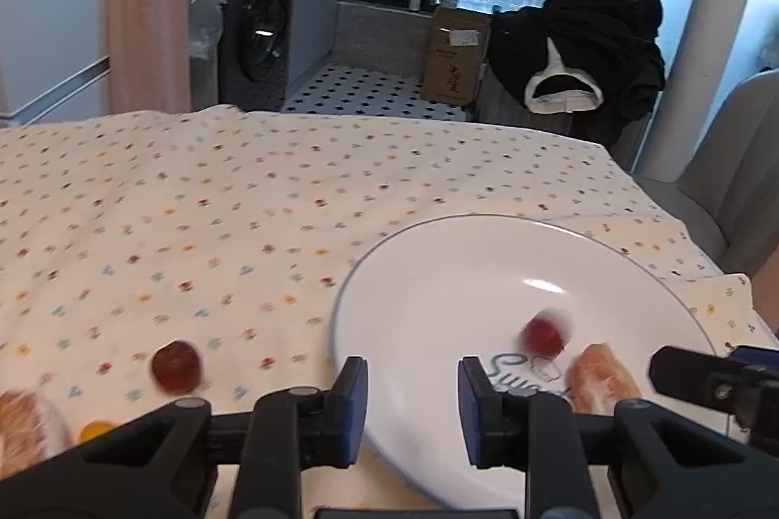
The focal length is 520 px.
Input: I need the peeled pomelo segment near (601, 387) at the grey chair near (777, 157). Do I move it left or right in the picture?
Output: Right.
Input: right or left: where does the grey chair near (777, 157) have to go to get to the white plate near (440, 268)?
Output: Left.
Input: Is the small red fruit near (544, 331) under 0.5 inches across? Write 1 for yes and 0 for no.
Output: 0
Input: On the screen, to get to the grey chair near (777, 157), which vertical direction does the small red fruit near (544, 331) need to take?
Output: Up.
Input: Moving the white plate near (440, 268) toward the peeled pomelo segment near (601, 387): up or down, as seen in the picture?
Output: Down.
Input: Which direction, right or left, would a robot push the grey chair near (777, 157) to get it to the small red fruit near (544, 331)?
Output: Left.
